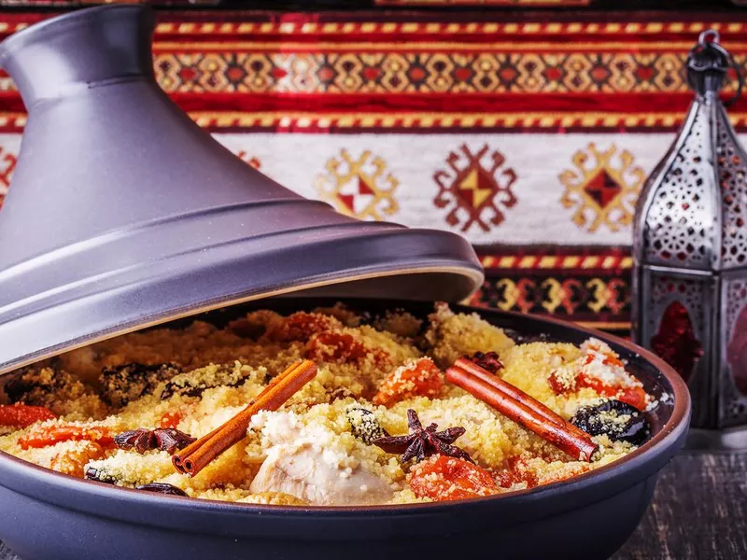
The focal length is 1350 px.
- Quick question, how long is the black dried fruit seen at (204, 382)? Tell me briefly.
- Roughly 4.1 centimetres.
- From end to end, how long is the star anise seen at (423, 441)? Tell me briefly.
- It's about 3.8 centimetres long.
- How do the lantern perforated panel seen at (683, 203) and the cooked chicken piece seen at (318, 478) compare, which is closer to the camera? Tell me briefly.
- The cooked chicken piece is closest.
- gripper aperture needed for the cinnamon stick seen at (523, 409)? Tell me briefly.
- Around 1.3 centimetres across.
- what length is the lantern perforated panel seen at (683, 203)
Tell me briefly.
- Approximately 9.7 centimetres.
